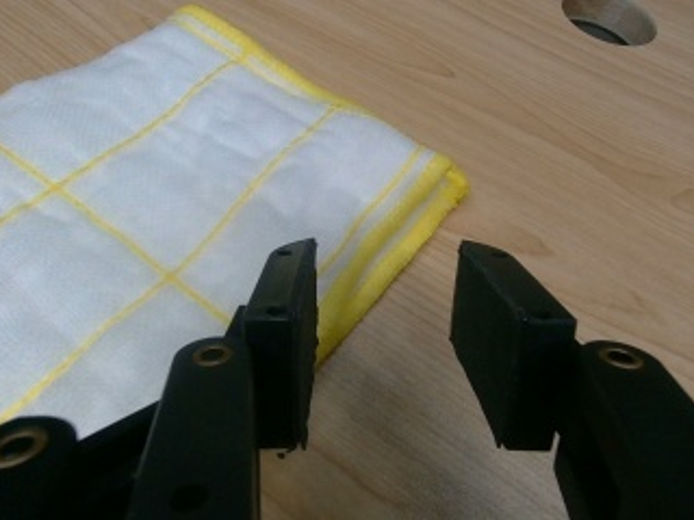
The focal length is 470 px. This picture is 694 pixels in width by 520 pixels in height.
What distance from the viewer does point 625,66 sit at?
0.225m

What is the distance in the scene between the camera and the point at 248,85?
0.174 meters

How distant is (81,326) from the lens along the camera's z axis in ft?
0.412

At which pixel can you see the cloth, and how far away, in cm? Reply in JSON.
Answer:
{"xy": [100, 217], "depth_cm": 14.0}

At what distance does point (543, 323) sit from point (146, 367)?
9.8cm

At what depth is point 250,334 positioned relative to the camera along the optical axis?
67mm

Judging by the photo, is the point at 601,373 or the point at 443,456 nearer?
the point at 601,373

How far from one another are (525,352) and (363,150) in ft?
0.342

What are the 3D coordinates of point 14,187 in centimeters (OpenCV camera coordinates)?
(-9.8, -2.1, 13.7)

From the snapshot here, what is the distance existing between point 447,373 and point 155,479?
0.329 ft

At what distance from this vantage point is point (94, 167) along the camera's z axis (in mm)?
145

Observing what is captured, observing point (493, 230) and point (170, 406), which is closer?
point (170, 406)

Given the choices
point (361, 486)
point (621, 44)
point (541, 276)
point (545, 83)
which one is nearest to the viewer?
point (361, 486)

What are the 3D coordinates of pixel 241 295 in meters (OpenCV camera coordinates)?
(-0.030, 0.010, 0.136)

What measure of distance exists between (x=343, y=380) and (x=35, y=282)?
8.9 centimetres

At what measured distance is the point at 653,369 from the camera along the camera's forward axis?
2.62 inches

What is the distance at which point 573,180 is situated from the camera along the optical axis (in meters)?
0.179

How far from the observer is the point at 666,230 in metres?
0.172
